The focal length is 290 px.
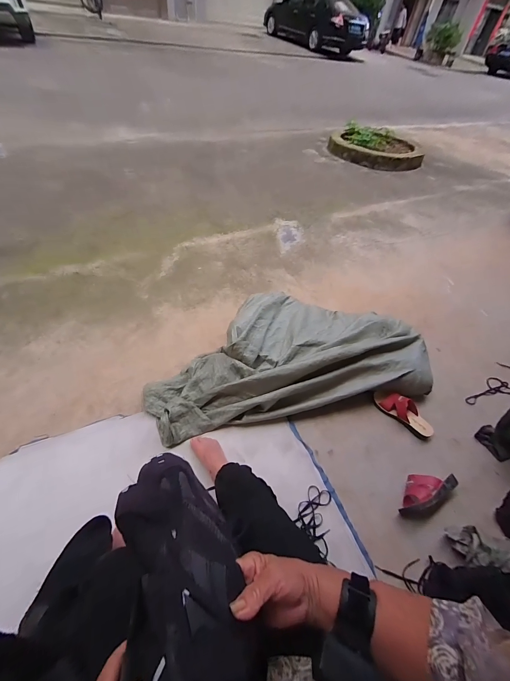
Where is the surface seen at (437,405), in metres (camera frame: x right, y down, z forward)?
(0.729, 0.257, 1.176)

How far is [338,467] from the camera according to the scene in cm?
97.8

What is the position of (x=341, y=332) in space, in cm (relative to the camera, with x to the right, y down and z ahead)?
(35.2, -3.1, 119.5)

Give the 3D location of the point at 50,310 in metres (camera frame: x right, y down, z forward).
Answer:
(-0.930, -0.136, 1.339)

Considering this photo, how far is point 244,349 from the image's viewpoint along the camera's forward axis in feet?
3.478

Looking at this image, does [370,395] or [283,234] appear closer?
[370,395]

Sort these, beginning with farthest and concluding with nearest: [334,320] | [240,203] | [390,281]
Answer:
[240,203], [390,281], [334,320]

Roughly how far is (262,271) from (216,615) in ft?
5.265

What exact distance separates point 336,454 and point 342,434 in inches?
3.05

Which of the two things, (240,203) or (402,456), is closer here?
(402,456)

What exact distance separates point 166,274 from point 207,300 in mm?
289

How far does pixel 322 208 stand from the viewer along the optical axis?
91.70 inches

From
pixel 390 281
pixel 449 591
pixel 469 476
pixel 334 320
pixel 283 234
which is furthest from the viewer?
pixel 283 234

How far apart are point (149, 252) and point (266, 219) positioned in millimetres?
955

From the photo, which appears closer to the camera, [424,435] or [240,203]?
[424,435]

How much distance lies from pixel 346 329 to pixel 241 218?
4.689 ft

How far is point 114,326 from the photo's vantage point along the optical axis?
4.135 ft

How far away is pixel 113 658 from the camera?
317 millimetres

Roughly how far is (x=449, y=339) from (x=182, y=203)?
79.94 inches

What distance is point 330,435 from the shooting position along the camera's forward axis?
104.5 centimetres

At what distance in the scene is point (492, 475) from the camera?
1.036 meters

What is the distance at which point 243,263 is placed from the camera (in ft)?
5.808

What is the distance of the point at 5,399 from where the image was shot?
39.81 inches
